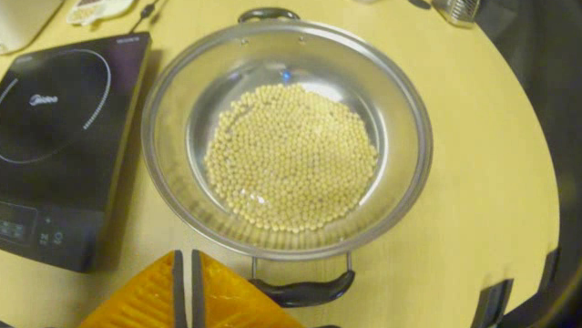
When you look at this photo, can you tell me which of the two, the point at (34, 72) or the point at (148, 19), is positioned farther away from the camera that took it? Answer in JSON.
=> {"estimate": "point at (148, 19)"}
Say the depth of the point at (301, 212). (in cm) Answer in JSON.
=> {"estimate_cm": 29.3}
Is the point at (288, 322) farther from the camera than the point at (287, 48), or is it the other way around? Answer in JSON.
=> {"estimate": "point at (287, 48)"}
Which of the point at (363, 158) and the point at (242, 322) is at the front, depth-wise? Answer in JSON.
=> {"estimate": "point at (242, 322)"}
